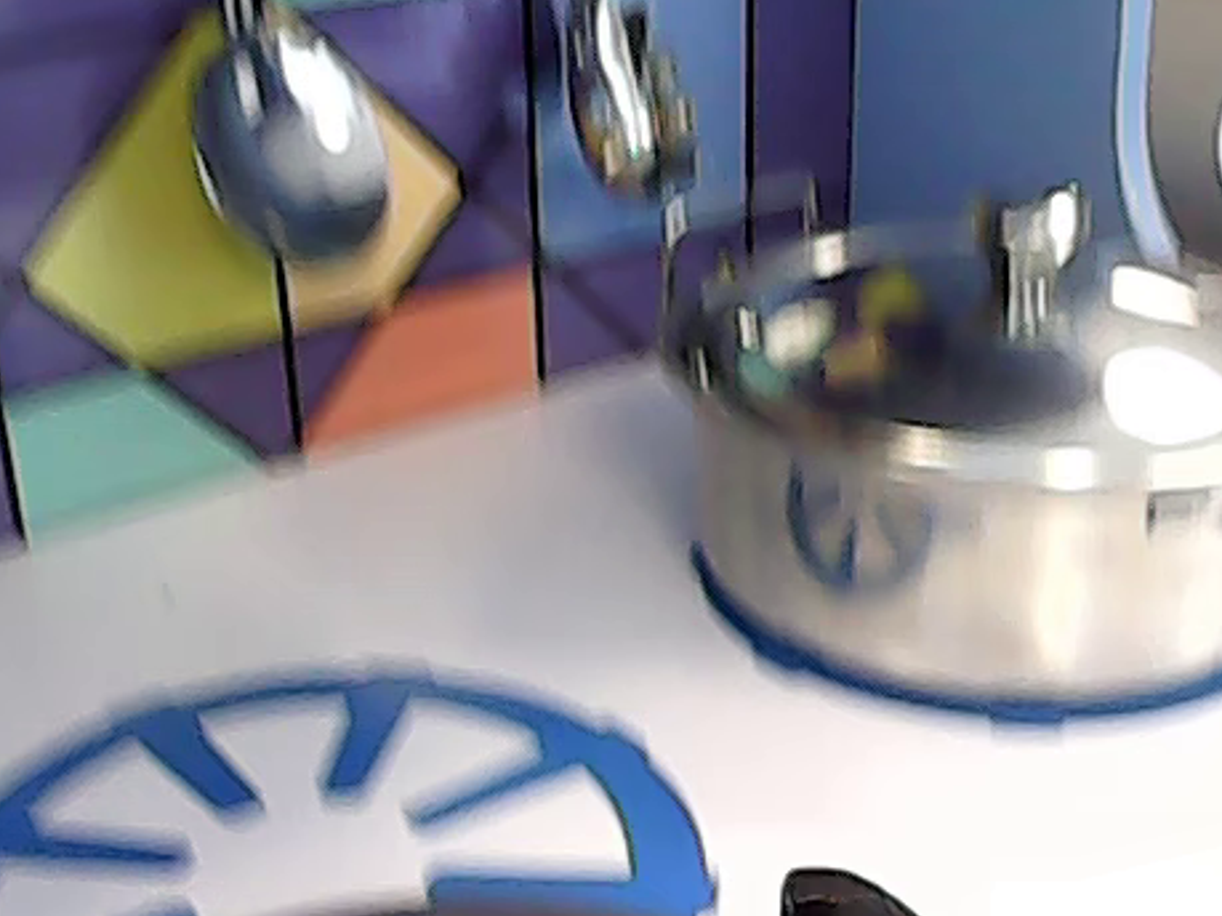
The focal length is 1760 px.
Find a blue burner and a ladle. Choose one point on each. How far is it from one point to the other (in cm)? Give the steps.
Blue burner: pixel (113, 824), depth ≈ 22.6 cm
Ladle: pixel (288, 145), depth ≈ 27.4 cm
Difference across the image ≈ 10.2 cm
Depth difference = 27.4 - 22.6 = 4.8 cm
Distance = √(difference across the image² + depth difference²) = √(10.2² + 4.8²) = 11.3 cm
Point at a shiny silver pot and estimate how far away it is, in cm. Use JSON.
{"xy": [1015, 507], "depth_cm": 22.9}
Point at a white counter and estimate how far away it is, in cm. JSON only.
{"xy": [512, 557], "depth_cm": 29.9}
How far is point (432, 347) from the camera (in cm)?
35.0
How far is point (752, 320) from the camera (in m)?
0.28
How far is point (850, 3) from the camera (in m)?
0.39
